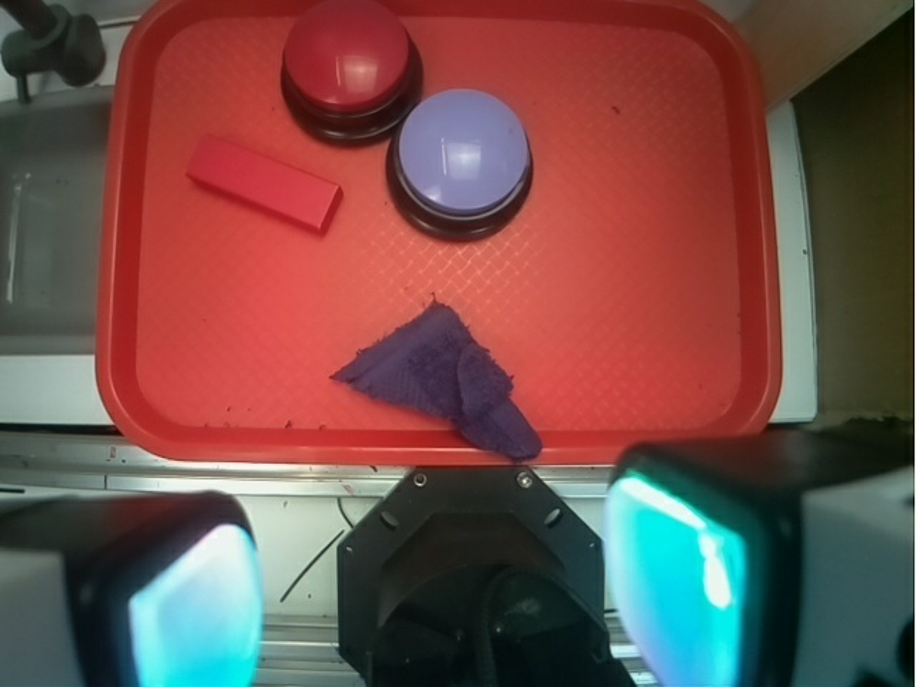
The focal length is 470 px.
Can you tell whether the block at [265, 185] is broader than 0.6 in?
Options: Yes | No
Yes
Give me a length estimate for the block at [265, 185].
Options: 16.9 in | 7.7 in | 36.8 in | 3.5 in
3.5 in
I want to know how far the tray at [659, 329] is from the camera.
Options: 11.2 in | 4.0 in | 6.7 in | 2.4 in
11.2 in
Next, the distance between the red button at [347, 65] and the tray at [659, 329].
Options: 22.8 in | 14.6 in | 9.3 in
9.3 in
